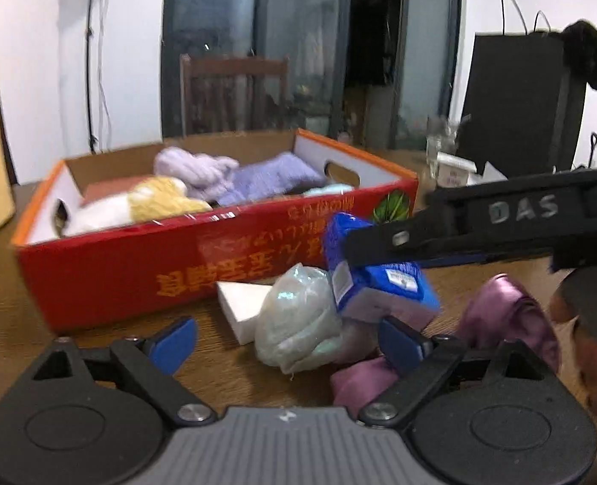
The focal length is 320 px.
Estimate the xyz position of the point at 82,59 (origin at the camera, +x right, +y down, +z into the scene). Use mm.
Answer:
(-1161, -992, 1209)

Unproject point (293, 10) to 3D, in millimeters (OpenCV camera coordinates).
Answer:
(-19, -1523, 1685)

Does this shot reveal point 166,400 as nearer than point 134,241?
Yes

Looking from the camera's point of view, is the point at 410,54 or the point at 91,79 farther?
the point at 410,54

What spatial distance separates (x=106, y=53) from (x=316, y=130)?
1517mm

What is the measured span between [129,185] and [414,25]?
8.481ft

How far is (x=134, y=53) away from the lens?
134.9 centimetres

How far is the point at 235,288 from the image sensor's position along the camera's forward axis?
0.664ft

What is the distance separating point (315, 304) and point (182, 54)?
1979mm

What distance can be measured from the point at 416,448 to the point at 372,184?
12.20 inches

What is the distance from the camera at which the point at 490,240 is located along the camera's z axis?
0.092m

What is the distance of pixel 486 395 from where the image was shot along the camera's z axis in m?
0.060

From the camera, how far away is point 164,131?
5.779 feet

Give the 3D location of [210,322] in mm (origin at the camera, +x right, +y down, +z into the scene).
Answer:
(-58, 53, 202)

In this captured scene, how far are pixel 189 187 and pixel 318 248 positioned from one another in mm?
151

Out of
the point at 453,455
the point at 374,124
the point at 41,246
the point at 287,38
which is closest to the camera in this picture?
the point at 453,455

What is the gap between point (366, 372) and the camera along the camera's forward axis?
12.5 cm

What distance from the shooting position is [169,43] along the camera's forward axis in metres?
1.505

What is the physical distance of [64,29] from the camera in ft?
3.474

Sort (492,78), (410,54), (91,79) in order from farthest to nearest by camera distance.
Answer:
(410,54) > (91,79) > (492,78)

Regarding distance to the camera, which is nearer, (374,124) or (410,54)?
(410,54)

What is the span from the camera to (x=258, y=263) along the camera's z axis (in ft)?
0.723

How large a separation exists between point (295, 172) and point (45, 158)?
1464 millimetres
